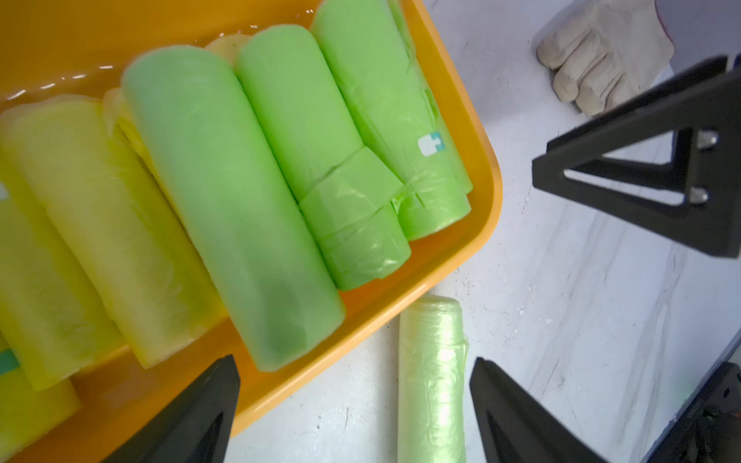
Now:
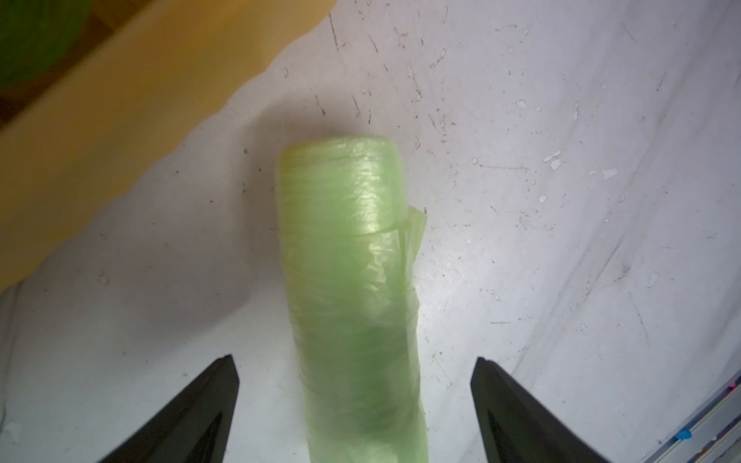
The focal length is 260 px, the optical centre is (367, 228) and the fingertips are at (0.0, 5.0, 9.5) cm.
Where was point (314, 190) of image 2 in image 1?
[423, 321]
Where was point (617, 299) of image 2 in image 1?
[560, 399]
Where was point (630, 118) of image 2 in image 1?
[556, 292]
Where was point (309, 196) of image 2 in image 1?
[420, 324]
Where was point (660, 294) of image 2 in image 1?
[584, 399]
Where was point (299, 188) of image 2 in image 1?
[417, 319]
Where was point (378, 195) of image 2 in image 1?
[452, 328]
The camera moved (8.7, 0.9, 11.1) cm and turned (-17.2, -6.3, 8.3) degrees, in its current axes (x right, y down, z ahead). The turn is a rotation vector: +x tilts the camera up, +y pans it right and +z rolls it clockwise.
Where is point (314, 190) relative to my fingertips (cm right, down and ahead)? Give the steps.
In image 1: (423, 321)
Lens distortion: small
With the camera's turn undone = (423, 321) rotated by (17.2, 6.3, -8.3) degrees = (457, 230)
Disparity in x = 457 - 314 = 143 px
Pixels from centre = 457 - 367 = 90 px
Depth = (focal length * move right - pixels from centre * move ahead) / disparity = (260 * 8.7 - 90 * 11.1) / 143 = (2262 - 999) / 143 = 1263 / 143 = 8.8 cm
Right of the camera = (x - centre x) * depth / focal length = (314 - 367) * 8.8 / 260 = -1.8 cm
Down from the camera = (y - centre y) * depth / focal length = (190 - 228) * 8.8 / 260 = -1.3 cm
Offset = (right, down, depth) - fingertips = (-1.8, -1.3, 8.8) - (0.0, 5.0, 9.5) = (-1.8, -6.3, -0.7) cm
Between the fingers? no
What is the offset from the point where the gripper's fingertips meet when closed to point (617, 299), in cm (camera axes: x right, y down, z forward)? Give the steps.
In image 1: (560, 399)
Lens distortion: small, but non-square pixels can throw off triangulation
Estimated depth ≈ 15.6 cm
Right of the camera ≈ 15.1 cm
Down from the camera ≈ 4.0 cm
Offset = (right, down, depth) - fingertips = (15.1, 4.0, 15.6) - (0.0, 5.0, 9.5) = (15.1, -1.0, 6.1) cm
Between the fingers? no
